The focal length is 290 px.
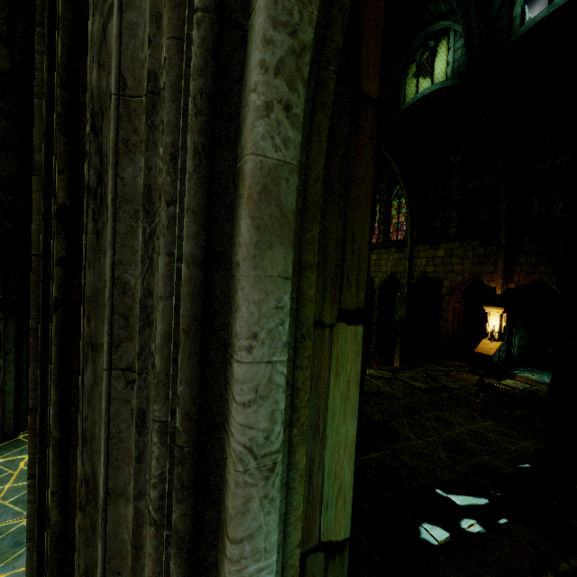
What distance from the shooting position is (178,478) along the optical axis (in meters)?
0.81

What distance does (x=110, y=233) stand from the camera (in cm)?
120

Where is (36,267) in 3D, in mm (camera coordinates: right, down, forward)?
(-1854, -156, 2123)

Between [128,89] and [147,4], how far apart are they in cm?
34

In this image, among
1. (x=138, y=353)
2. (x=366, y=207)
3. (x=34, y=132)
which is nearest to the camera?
(x=138, y=353)

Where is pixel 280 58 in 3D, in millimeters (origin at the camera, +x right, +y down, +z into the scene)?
(-19, -568, 712)

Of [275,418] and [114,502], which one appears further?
[114,502]

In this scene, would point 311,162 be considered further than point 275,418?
Yes

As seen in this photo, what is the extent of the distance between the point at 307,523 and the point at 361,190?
2181mm

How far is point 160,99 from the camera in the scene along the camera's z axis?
116 centimetres

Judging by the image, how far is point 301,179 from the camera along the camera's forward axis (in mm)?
921

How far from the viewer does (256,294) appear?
0.76 metres

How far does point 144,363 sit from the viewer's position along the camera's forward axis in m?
1.22

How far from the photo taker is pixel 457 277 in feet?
54.9

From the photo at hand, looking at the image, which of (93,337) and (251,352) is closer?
(251,352)

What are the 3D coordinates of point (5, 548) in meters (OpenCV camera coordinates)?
(-3.98, 3.66, 4.06)

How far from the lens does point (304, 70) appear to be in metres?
0.74

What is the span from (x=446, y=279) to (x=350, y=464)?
706 inches

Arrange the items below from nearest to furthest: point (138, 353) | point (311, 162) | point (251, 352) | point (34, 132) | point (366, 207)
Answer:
1. point (251, 352)
2. point (311, 162)
3. point (138, 353)
4. point (366, 207)
5. point (34, 132)

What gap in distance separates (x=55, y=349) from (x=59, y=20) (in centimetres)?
232

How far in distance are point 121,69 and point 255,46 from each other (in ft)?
2.74

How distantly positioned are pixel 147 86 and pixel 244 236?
915 millimetres

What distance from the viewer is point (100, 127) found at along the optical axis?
1.20 meters
